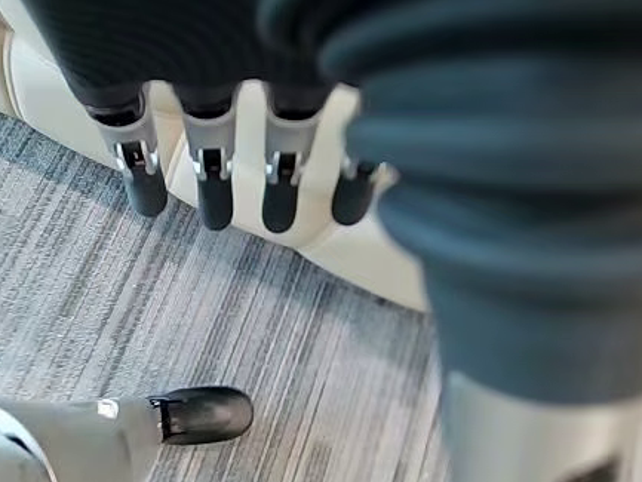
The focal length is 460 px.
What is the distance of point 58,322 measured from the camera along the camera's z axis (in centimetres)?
56.0

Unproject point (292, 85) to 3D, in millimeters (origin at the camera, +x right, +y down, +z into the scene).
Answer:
(-6, -30, 94)

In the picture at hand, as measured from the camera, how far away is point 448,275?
0.063 metres

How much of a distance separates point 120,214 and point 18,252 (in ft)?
0.444

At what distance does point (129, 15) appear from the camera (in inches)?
2.89

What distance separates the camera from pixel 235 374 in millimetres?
610

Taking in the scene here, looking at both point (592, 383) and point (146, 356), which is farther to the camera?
point (146, 356)

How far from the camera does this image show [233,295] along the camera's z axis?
2.109 ft

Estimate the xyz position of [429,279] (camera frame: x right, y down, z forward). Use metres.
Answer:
(0.016, 0.006, 0.068)

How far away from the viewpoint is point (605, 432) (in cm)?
6.3

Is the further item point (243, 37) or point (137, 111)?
point (137, 111)

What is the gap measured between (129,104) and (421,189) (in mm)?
80

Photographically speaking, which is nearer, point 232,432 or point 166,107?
point 166,107

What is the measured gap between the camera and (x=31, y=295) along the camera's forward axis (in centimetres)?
56.0

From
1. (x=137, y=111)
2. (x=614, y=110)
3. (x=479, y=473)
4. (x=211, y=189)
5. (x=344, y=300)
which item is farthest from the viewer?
(x=344, y=300)

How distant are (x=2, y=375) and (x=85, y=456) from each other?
38.3cm

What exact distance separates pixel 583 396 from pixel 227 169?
0.468ft

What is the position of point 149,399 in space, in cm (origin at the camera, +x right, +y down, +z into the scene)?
(-21.0, 19.4, 53.5)

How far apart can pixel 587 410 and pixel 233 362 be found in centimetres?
59.1

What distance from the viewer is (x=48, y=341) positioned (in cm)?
54.9

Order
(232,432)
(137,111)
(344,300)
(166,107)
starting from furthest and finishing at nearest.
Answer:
(344,300) → (232,432) → (166,107) → (137,111)

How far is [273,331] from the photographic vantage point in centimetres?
64.5
